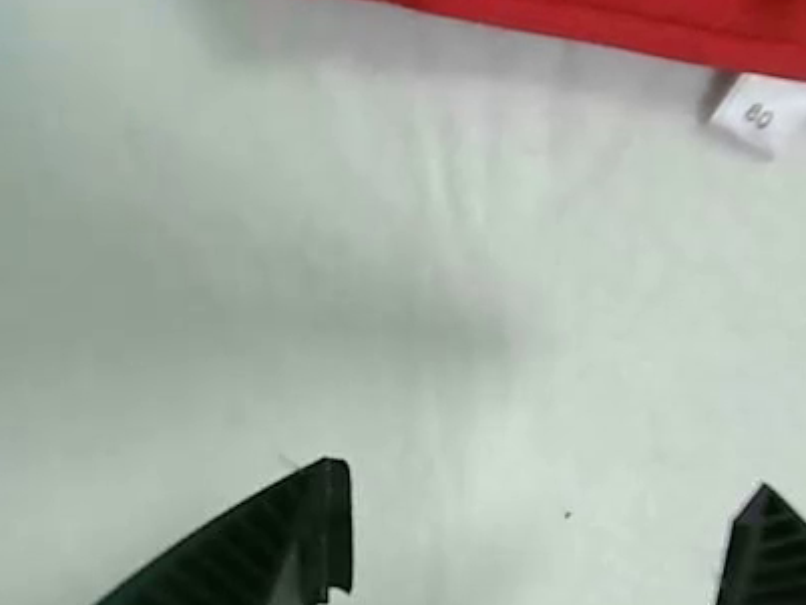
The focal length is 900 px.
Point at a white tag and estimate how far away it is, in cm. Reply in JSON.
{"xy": [758, 115], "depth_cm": 14.7}
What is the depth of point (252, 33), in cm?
14.2
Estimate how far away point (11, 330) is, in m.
0.150
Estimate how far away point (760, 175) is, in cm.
15.1
